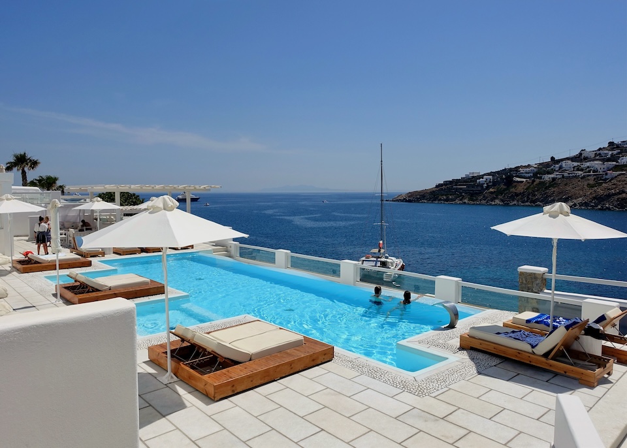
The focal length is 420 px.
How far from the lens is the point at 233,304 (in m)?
11.5

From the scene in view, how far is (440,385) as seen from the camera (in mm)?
5582

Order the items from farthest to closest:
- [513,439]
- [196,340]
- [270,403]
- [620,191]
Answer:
1. [620,191]
2. [196,340]
3. [270,403]
4. [513,439]

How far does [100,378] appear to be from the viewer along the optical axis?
3.39 metres

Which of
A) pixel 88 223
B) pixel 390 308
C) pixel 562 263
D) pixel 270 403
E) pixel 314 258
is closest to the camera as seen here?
pixel 270 403

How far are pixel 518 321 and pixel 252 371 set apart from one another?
16.5 ft

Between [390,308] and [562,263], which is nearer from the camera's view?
[390,308]

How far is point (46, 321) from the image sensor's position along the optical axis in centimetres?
308

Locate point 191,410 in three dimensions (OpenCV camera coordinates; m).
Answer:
(-1.42, 2.16, 4.90)

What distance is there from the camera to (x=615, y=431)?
4488 millimetres

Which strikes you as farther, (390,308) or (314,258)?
(314,258)

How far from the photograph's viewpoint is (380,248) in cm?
2633

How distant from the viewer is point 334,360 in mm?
6484

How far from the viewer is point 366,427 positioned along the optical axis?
448cm

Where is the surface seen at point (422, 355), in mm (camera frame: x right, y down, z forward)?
(1812, 2193, 7039)

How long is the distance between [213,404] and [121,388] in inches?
69.4

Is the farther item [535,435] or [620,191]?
[620,191]

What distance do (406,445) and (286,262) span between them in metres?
10.9

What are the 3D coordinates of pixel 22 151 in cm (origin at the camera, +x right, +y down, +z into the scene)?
(-3665, -917, 5322)

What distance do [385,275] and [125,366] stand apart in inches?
362

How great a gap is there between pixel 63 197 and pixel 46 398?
105ft

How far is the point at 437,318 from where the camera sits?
10.1 metres

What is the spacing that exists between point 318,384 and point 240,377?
40.6 inches
